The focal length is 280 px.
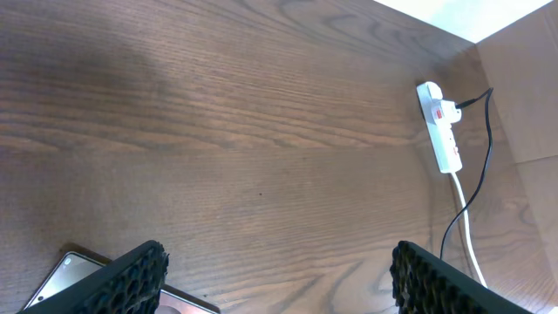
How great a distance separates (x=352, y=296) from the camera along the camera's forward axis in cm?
40.1

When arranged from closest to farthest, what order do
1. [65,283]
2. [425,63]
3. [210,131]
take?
[65,283] → [210,131] → [425,63]

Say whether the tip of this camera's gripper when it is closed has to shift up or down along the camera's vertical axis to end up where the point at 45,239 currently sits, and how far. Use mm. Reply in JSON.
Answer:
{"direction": "down", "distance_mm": 37}

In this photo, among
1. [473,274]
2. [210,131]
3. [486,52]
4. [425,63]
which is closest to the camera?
[210,131]

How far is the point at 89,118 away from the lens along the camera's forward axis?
11.13 inches

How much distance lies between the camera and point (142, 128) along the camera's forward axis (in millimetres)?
307

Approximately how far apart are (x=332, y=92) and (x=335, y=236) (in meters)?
0.240

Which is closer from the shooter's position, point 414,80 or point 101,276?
point 101,276

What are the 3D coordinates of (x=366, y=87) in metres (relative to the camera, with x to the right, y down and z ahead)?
(0.165, -0.135, 0.547)

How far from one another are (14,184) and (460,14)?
0.988 meters

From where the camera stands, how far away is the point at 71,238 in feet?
0.823

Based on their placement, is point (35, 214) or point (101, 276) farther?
point (35, 214)

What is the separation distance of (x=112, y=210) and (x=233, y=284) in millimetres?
150

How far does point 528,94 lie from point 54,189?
42.82 inches

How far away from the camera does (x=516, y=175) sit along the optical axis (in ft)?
2.723

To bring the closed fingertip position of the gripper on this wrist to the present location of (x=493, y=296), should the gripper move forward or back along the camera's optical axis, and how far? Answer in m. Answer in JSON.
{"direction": "back", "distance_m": 0.034}

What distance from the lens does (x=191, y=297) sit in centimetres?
29.1

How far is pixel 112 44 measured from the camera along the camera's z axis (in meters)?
0.312

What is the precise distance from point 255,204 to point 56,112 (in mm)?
229

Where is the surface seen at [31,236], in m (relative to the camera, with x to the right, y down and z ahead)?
(-0.212, 0.067, 0.237)

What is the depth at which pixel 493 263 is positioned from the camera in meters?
0.630

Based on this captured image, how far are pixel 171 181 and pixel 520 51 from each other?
1021 millimetres

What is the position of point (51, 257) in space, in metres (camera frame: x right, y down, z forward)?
(-0.197, 0.086, 0.241)

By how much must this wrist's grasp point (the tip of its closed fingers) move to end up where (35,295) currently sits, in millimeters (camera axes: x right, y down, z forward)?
(-198, 78, 132)

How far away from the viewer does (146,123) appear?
0.312 meters

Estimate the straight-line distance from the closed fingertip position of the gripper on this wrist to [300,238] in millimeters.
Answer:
295

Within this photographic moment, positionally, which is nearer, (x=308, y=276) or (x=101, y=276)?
(x=101, y=276)
